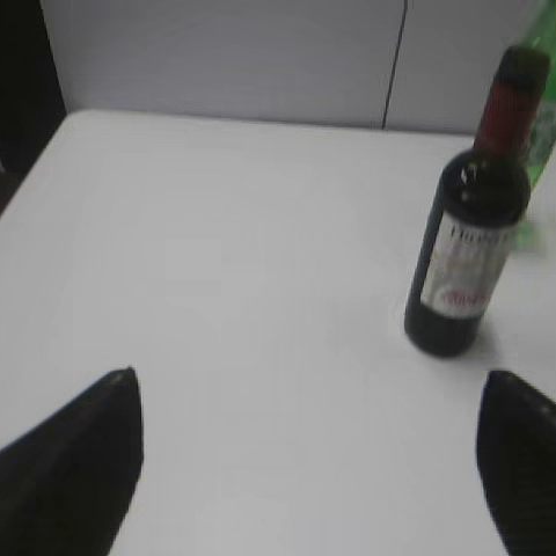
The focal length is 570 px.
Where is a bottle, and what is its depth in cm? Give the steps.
Pixel: (482, 197)
Endpoints: (438, 186), (522, 215)
Size in pixels = √((522 - 438)² + (215 - 186)²) = 89 px
Actual size ≈ 5.6 cm
Distance = focal length × actual size / size in pixels = 570 × 5.6 / 89 = 35.9 cm
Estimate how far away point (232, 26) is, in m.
0.676
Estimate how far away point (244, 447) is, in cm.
40.2
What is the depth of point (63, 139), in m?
0.696
